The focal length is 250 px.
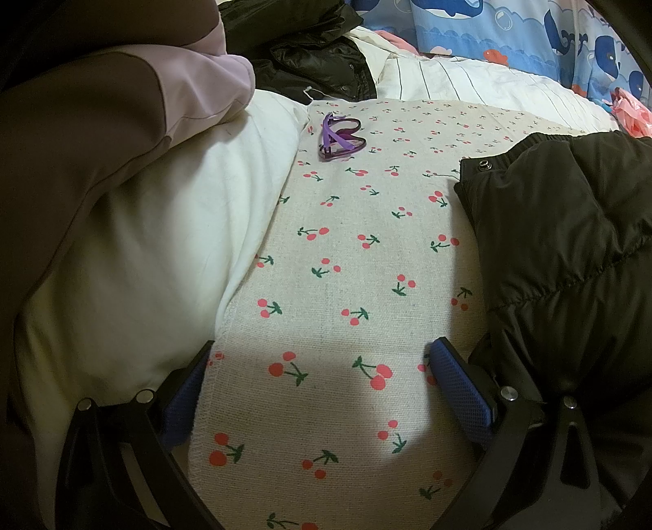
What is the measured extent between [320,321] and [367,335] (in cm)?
2.1

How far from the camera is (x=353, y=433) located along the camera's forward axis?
2.98 inches

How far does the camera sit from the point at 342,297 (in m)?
0.11

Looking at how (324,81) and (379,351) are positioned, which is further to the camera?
(324,81)

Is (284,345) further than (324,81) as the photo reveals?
No

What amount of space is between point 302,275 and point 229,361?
0.179ft

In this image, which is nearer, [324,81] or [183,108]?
[183,108]

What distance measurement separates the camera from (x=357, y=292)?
11.5 cm

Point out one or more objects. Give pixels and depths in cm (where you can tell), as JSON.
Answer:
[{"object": "brown-and-lilac garment", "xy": [102, 118]}, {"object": "white pillow", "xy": [135, 245], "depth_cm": 7.9}]

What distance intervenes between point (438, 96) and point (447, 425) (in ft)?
1.45

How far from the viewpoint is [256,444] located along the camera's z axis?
74mm

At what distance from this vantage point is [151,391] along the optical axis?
6.4cm

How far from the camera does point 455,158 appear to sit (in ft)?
0.61

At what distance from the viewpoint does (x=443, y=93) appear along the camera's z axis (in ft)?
1.02

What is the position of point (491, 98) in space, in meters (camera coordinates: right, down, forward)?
(0.309, -0.321, 0.298)

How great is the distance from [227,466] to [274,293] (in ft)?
0.27

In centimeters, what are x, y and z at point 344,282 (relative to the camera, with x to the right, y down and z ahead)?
(0.9, 0.6, 11.9)

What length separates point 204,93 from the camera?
85 millimetres
